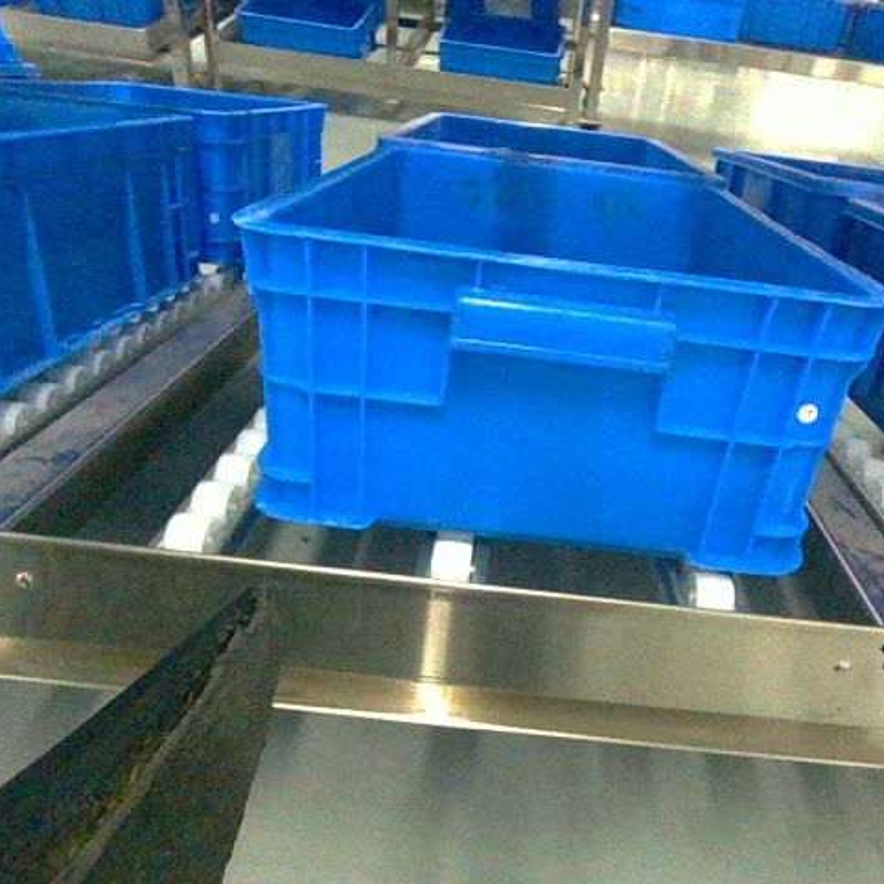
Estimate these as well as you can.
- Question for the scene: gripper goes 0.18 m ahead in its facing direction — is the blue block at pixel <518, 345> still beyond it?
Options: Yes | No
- Yes
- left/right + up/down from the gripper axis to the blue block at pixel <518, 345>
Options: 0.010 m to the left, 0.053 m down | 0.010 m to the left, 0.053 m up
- 0.010 m to the left, 0.053 m down
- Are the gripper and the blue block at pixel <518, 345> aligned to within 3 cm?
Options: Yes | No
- No
